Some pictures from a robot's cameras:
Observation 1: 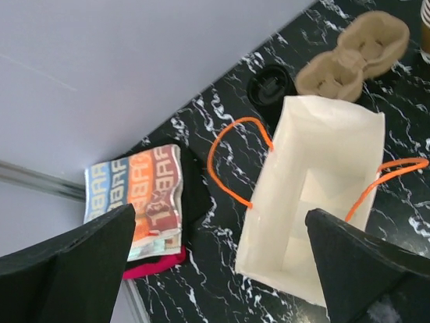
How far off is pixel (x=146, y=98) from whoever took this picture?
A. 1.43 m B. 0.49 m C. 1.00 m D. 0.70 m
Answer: D
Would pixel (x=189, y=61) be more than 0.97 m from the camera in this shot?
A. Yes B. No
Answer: B
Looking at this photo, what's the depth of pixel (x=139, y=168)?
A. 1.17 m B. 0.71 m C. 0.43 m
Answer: B
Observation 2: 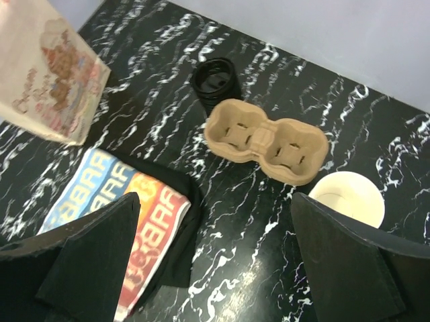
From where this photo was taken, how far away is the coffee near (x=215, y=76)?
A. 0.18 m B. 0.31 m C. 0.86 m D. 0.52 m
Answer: D
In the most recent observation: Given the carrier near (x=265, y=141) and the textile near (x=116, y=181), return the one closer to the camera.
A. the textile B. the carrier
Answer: B
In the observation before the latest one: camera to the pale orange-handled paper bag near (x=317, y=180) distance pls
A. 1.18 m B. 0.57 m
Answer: B
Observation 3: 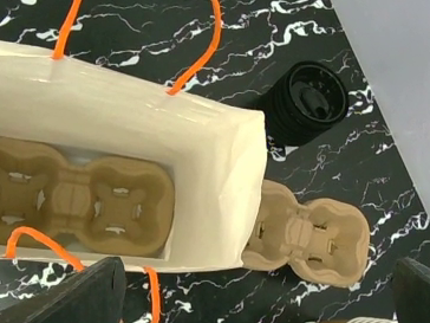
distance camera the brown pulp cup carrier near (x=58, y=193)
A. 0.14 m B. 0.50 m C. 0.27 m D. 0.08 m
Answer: B
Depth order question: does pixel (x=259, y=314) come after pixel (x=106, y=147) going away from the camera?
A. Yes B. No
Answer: A
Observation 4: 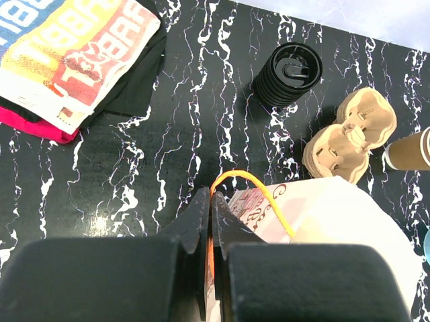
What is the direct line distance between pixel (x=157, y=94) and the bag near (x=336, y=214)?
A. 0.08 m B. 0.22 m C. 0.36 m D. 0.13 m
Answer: C
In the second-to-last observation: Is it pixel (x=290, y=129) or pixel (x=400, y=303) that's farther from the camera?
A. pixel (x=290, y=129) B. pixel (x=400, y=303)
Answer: A
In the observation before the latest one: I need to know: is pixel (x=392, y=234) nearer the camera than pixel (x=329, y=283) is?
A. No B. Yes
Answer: A
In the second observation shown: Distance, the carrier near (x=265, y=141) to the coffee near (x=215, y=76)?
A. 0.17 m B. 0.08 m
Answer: A
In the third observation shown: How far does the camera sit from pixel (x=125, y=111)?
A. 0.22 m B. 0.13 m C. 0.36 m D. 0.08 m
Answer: C
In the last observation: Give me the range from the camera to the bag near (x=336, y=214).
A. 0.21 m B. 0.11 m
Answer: A
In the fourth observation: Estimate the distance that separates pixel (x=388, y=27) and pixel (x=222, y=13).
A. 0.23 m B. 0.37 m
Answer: B
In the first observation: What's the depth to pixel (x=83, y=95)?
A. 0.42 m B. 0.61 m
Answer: B
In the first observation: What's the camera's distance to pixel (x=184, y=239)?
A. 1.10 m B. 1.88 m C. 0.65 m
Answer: C
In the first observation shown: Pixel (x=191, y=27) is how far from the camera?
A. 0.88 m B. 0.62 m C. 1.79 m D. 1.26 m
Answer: B
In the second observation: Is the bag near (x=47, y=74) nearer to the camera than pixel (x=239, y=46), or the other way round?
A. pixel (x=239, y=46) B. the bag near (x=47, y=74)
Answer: B
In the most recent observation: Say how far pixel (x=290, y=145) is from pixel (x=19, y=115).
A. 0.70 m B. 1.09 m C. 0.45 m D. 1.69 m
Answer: C
